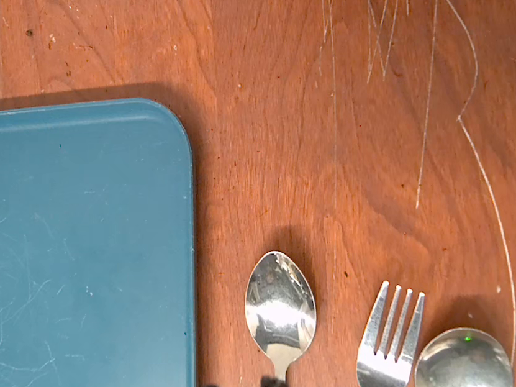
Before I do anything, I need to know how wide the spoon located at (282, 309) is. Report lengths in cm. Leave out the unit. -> 3.5
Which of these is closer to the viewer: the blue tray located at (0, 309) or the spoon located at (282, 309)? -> spoon
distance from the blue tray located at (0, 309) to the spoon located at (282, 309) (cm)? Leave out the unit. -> 18.0
